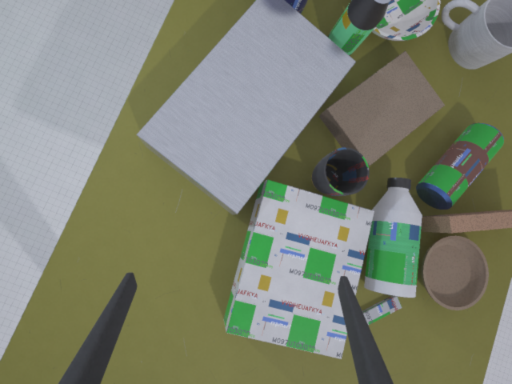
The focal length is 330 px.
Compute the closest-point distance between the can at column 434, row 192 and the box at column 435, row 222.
Approx. 0.008 meters
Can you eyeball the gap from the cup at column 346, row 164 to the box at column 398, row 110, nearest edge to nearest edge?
Approx. 0.021 meters
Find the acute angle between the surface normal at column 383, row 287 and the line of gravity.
Approx. 45°
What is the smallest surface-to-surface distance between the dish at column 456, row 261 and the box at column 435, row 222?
Approx. 0.008 meters
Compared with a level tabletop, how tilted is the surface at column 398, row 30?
Approx. 36°
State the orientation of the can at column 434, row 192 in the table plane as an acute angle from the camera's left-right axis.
Approx. 45°
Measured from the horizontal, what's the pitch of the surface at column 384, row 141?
Approx. 0°
